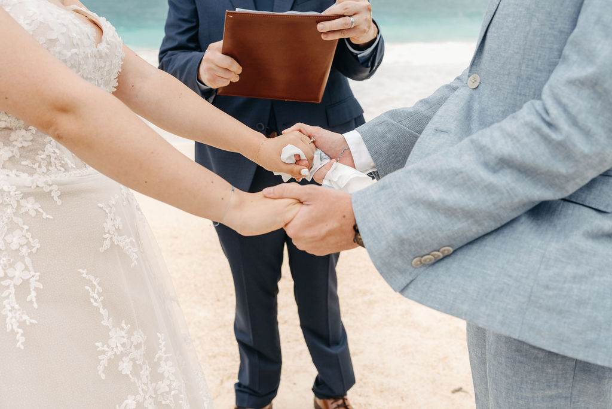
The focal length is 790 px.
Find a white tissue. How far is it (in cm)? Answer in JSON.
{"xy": [333, 175], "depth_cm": 131.0}
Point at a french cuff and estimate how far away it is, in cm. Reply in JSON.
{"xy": [359, 152], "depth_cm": 134.9}
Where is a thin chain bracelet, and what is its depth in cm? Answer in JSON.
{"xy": [226, 208], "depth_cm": 116.1}
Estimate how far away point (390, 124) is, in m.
1.313
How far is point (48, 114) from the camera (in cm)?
103.6
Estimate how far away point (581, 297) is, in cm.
99.4
